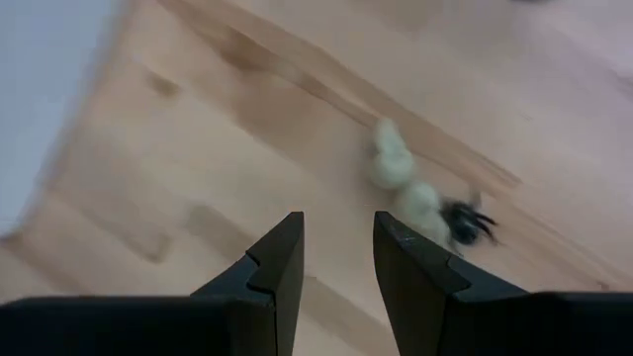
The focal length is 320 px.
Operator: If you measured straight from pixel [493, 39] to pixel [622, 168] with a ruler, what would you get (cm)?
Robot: 9.0 cm.
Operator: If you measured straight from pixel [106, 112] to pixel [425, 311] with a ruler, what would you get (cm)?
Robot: 19.2 cm.
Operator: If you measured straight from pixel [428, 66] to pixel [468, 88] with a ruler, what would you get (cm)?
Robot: 2.3 cm.
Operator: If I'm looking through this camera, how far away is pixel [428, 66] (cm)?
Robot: 16.8 cm.
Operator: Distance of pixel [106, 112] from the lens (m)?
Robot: 0.181 m.
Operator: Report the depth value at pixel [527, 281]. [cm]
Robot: 15.8 cm.
